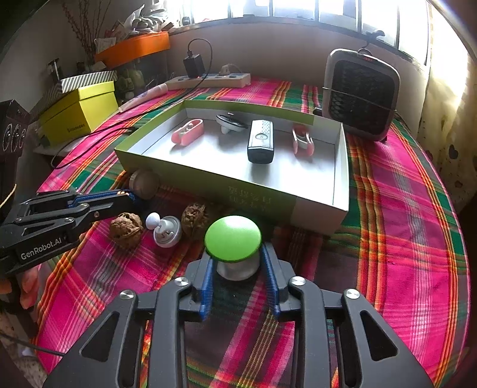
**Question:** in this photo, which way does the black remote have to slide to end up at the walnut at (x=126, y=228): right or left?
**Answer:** Left

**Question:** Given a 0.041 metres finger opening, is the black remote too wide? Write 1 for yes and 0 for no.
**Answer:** 0

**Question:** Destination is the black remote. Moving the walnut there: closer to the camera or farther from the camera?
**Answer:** Farther

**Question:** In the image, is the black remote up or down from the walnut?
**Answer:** Up

